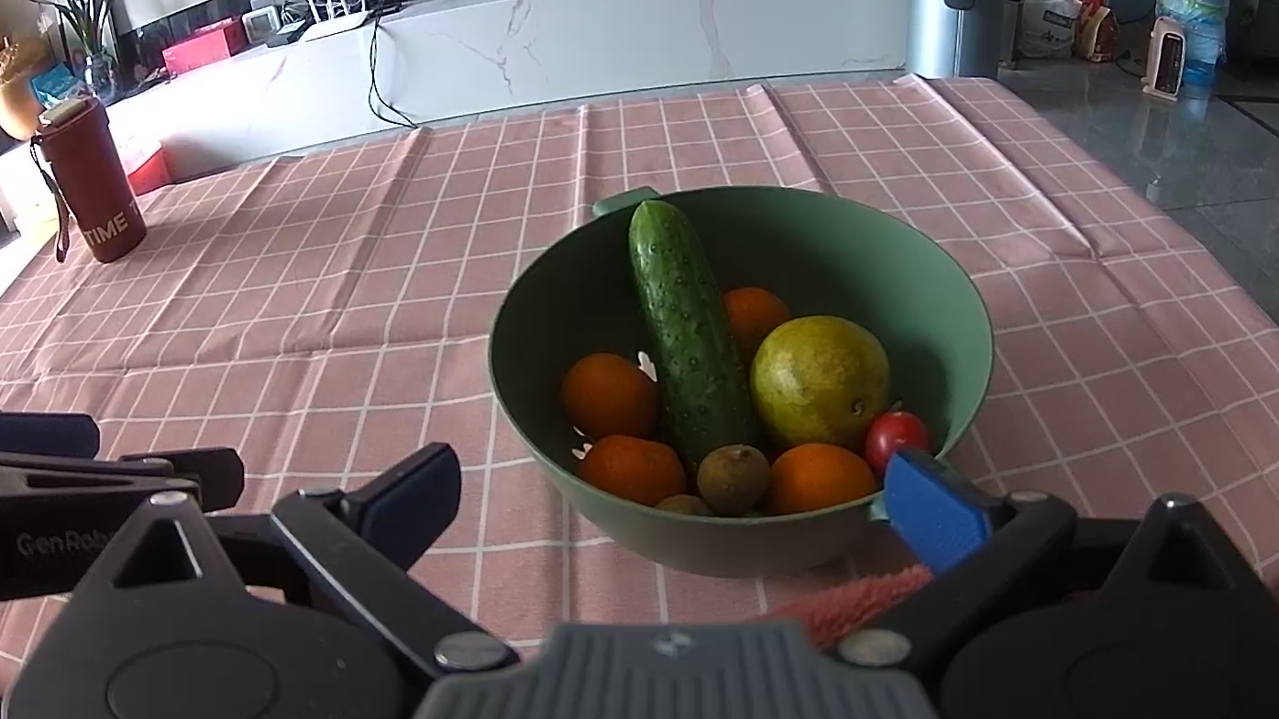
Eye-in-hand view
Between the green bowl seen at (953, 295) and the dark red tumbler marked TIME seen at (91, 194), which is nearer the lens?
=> green bowl
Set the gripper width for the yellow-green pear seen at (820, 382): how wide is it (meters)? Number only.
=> 0.059
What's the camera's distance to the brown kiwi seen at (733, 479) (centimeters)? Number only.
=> 24.5
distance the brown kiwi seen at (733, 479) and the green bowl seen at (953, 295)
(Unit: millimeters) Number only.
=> 124
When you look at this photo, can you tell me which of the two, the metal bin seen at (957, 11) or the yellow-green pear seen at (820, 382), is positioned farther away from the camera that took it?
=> metal bin
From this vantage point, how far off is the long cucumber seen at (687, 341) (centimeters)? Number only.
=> 29.3
